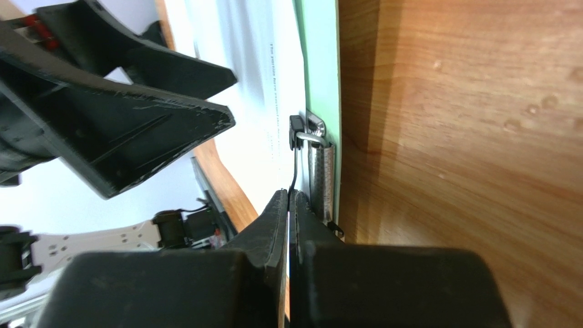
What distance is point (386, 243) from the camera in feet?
0.403

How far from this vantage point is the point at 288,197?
13.4 cm

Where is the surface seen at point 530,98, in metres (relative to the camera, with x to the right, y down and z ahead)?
(0.052, -0.014, 0.062)

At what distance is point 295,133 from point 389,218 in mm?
51

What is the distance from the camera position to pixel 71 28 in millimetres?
197

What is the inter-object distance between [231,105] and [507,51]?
244 mm

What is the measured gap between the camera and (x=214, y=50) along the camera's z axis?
292mm

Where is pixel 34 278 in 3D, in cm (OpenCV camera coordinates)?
(-35.7, 16.2, 41.0)

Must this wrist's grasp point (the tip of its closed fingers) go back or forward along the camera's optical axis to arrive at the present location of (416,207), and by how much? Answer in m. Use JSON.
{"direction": "back", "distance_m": 0.048}

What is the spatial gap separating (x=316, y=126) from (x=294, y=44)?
43mm

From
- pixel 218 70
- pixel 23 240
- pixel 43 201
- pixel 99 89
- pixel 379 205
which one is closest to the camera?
pixel 379 205

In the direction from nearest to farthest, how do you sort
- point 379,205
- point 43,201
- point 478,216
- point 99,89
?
point 478,216 < point 379,205 < point 99,89 < point 43,201

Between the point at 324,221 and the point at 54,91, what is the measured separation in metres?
0.145

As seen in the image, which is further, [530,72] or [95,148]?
[95,148]

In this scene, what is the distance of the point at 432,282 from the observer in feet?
0.104

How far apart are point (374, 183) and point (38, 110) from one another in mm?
159

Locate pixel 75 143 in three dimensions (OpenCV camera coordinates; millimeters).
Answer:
(-110, -10, 150)

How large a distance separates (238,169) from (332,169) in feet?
0.786

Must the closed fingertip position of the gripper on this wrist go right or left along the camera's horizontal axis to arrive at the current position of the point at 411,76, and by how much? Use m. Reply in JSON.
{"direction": "right", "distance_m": 0.038}

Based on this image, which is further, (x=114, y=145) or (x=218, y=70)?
(x=218, y=70)

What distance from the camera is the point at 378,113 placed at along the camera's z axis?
0.106 meters

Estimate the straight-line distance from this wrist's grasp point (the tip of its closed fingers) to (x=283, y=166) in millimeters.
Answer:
50

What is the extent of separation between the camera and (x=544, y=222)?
6.6 cm

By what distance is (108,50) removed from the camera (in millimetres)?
220

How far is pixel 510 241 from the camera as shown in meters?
0.075

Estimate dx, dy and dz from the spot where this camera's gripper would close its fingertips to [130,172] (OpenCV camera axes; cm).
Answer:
(-9.4, -1.1, 2.7)
